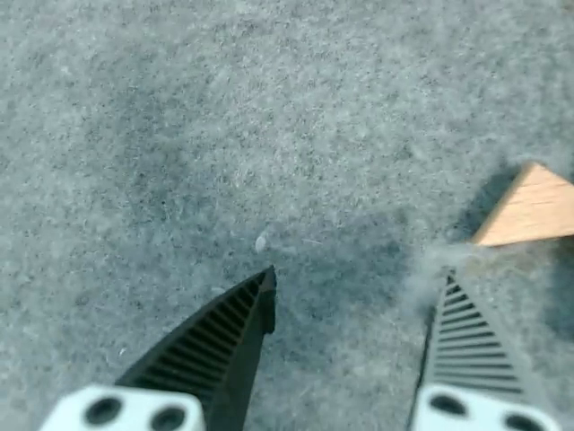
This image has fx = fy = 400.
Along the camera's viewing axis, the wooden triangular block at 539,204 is 123 millimetres out.
